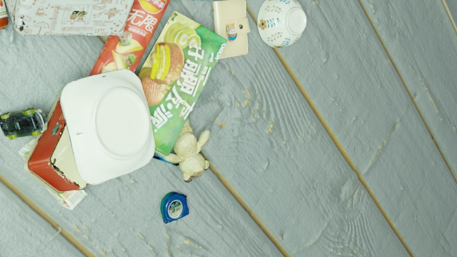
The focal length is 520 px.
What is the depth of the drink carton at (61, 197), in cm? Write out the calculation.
Opposite edges: (25, 144), (76, 206)
Real size ≈ 13.2 cm
Size in the image = √((76 − 25)² + (206 − 144)²) = 80 px
Distance = focal length × real size / size in the image = 520 × 13.2 / 80 = 85.8 cm
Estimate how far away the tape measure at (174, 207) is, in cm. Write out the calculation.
Opposite edges: (171, 191), (171, 222)
Real size ≈ 5.8 cm
Size in the image = 222 − 191 = 31 px
Distance = focal length × real size / size in the image = 520 × 5.8 / 31 = 97.3 cm
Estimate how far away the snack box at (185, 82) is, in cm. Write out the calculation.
Opposite edges: (218, 34), (156, 154)
Real size ≈ 24.0 cm
Size in the image = √((218 − 156)² + (154 − 34)²) = 135 px
Distance = focal length × real size / size in the image = 520 × 24.0 / 135 = 92.4 cm
